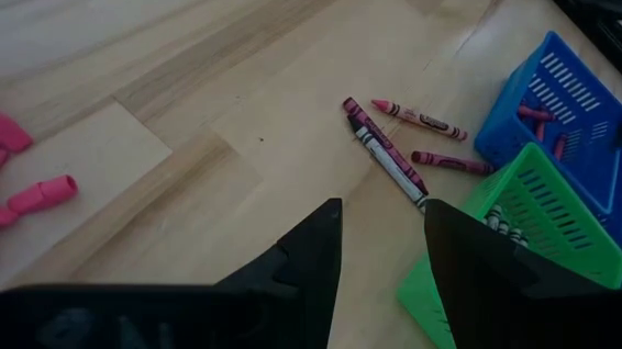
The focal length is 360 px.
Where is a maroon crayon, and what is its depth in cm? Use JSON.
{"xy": [350, 105], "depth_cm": 26.0}
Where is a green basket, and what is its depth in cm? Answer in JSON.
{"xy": [545, 211], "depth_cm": 27.3}
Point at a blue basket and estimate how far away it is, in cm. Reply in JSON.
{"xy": [553, 81], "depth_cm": 36.5}
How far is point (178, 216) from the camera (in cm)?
18.6
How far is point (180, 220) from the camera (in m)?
0.186
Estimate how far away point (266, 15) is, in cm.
26.3
